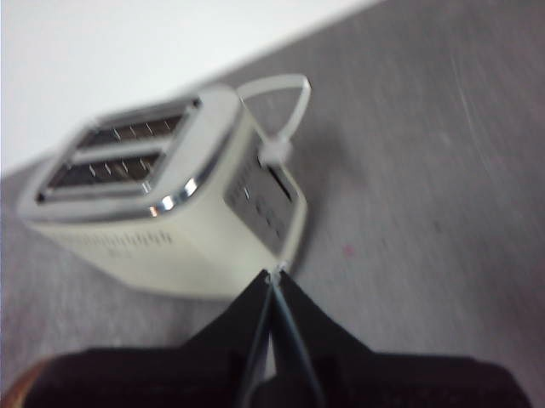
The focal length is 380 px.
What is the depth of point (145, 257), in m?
0.360
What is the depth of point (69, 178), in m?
0.364
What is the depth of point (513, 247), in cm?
33.2
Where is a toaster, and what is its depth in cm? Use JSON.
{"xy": [163, 193], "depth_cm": 28.5}
